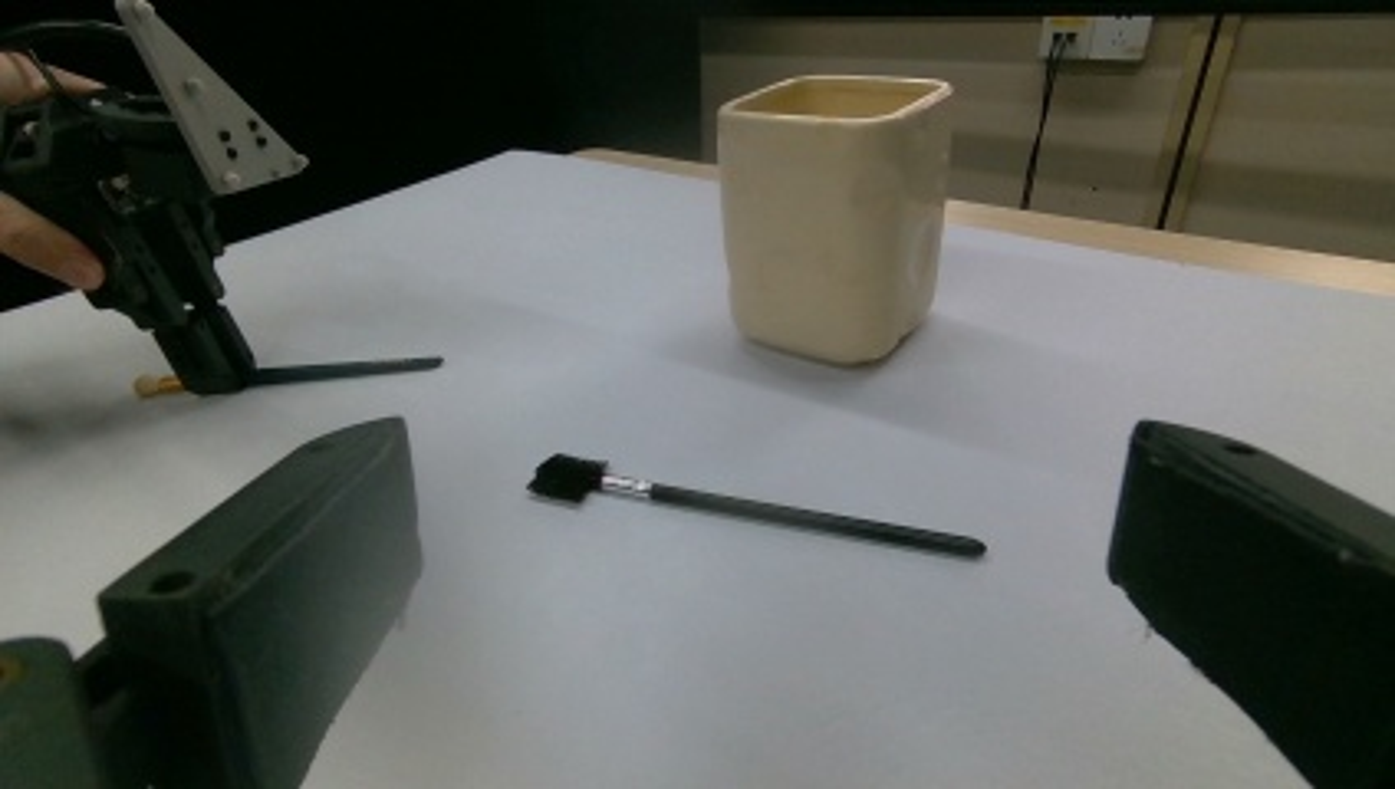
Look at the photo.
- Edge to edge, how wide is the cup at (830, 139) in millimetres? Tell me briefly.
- 96 millimetres or so.
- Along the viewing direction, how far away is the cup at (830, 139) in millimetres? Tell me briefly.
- It's about 267 millimetres away.
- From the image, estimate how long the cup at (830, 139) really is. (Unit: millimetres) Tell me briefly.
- 135 millimetres or so.
